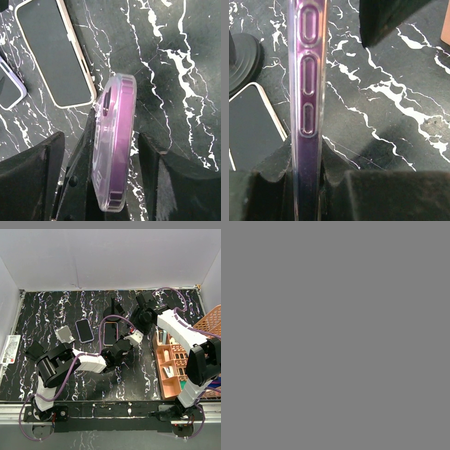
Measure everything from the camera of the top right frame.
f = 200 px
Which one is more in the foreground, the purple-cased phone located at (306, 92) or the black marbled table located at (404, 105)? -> the purple-cased phone
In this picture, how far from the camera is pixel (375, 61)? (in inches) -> about 8.9 inches
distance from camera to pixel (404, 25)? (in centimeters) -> about 23.2 centimeters
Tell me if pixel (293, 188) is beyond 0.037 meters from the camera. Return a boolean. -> true
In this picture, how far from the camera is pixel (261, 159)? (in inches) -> about 8.5 inches
